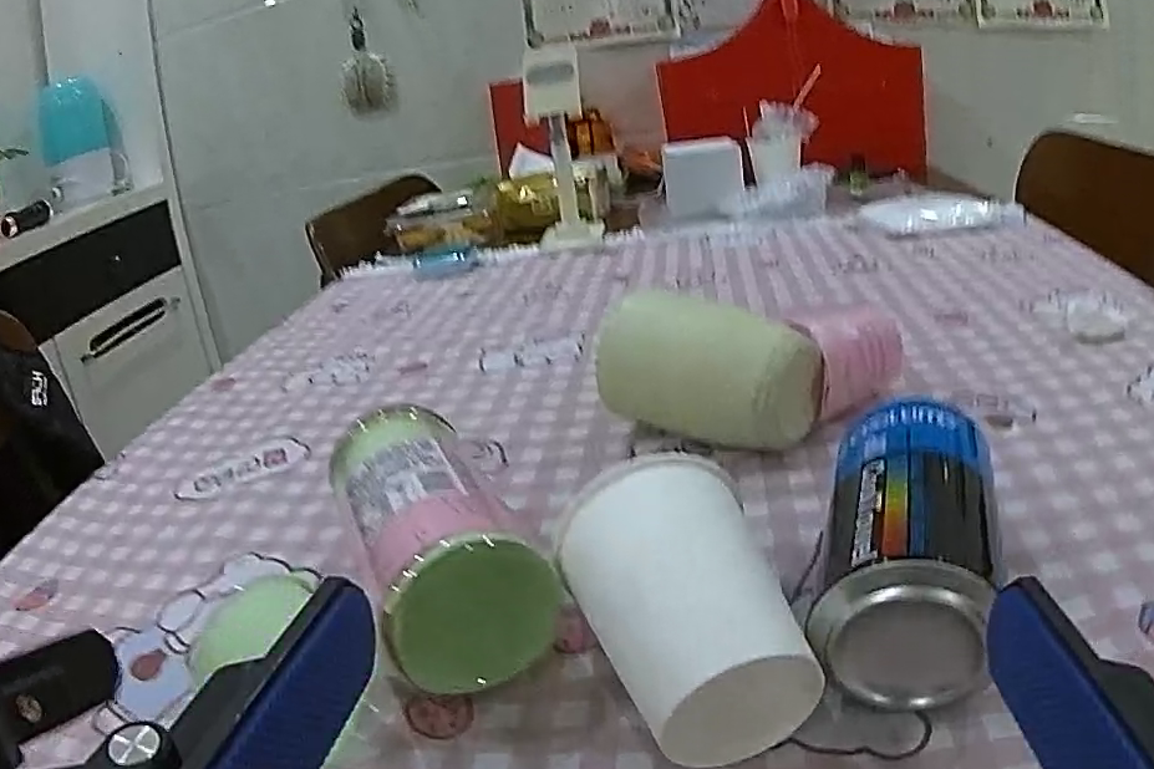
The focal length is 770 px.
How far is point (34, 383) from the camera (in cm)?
82.3
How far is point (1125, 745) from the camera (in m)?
0.069
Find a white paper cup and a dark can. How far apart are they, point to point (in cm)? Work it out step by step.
White paper cup: pixel (679, 594), depth ≈ 21.9 cm
Dark can: pixel (914, 521), depth ≈ 22.1 cm
Difference across the image ≈ 7.4 cm
Depth difference = 22.1 − 21.9 = 0.2 cm
Straight-line distance = √(difference across the image² + depth difference²) = √(7.4² + 0.2²) = 7.4 cm
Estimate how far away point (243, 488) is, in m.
0.412
